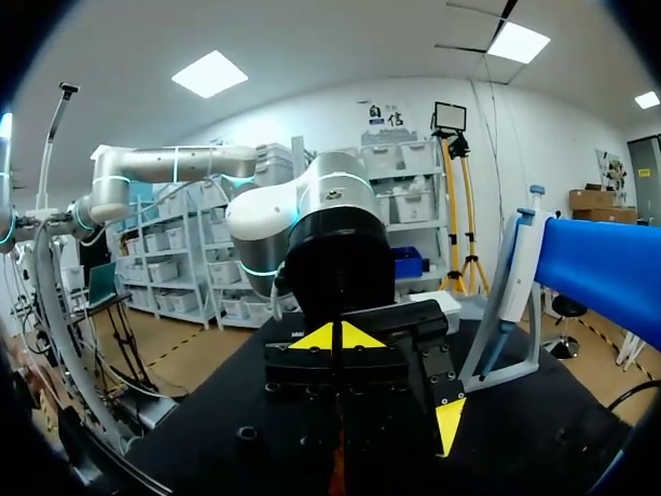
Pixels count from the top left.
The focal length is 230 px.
Q1. What depth would a depth sensor at the camera report for the point at (168, 127), in cm? Answer in a sentence.
A1. I'd say 222 cm.

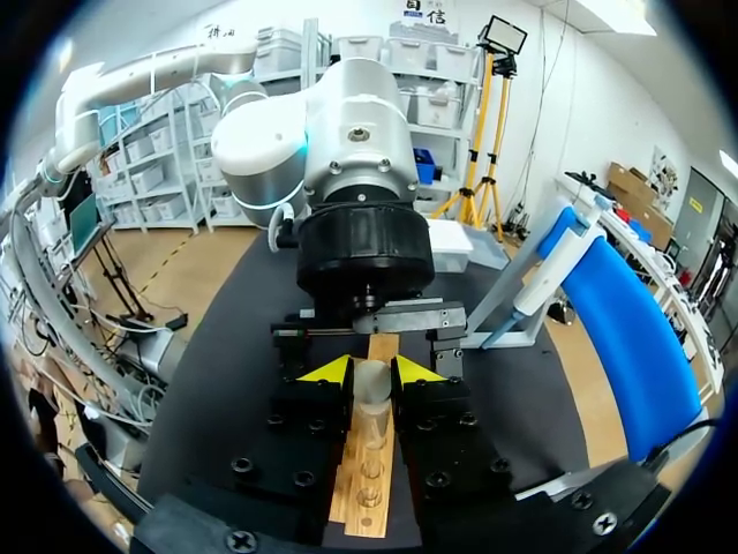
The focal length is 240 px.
Q2. What depth would a depth sensor at the camera report for the point at (502, 202), in cm? Answer in a sentence.
A2. I'd say 224 cm.

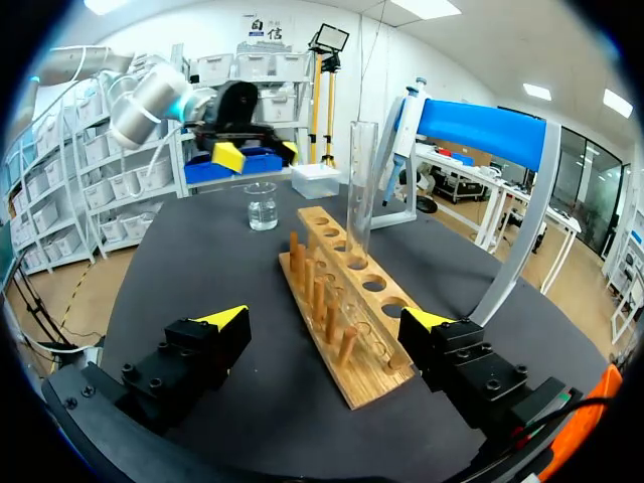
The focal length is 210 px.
Q3. What depth would a depth sensor at the camera report for the point at (337, 100), in cm? Answer in a sentence.
A3. I'd say 215 cm.

